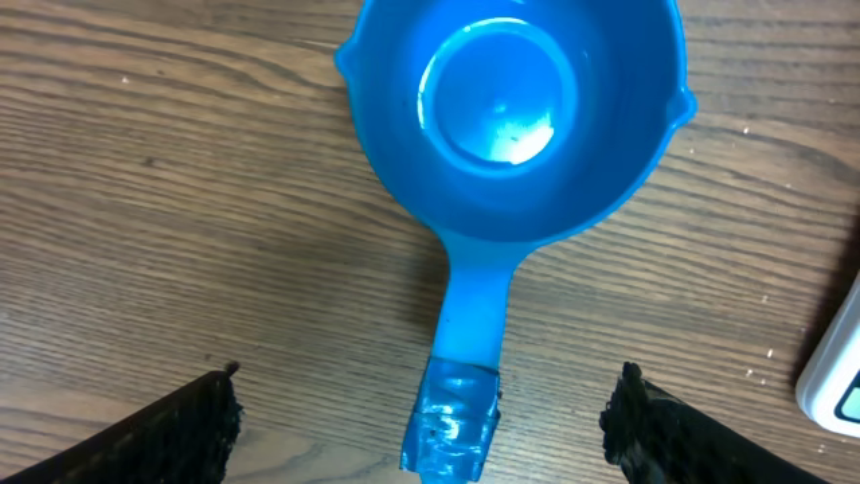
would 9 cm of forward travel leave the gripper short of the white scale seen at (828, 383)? No.
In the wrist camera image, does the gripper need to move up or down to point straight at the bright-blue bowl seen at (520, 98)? Up.
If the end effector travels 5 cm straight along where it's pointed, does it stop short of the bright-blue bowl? Yes.
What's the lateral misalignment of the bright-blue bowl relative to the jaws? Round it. Right 3 cm.
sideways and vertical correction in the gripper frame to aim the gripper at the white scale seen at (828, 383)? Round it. Right 14 cm, down 4 cm.
